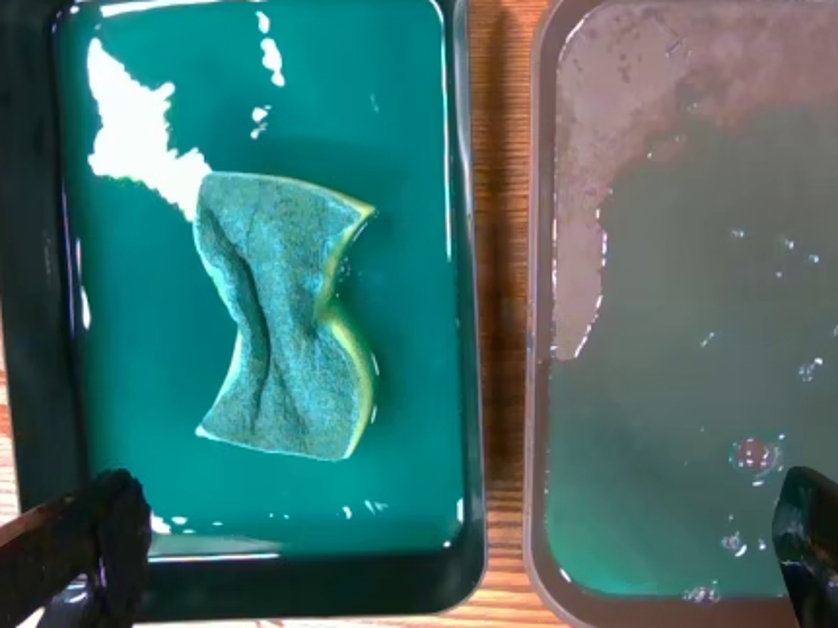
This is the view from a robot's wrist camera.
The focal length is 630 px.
How far must you still advance to be level with the green sponge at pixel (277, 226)? Answer: 16.0cm
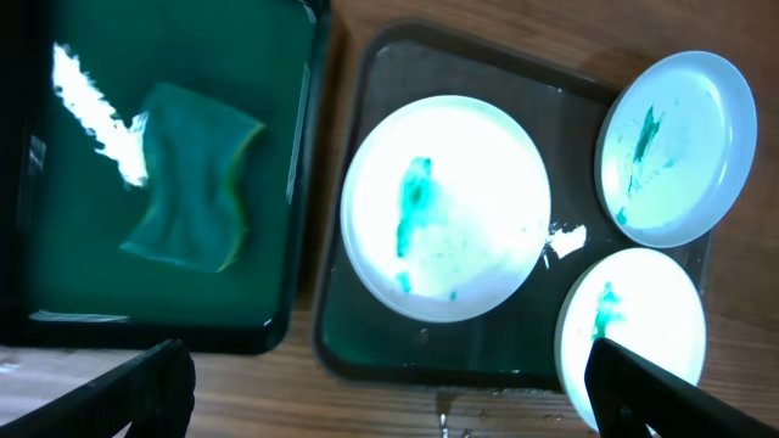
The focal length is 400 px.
How far must you still advance to be level with the green sponge at pixel (190, 230)? Answer: 18.3cm
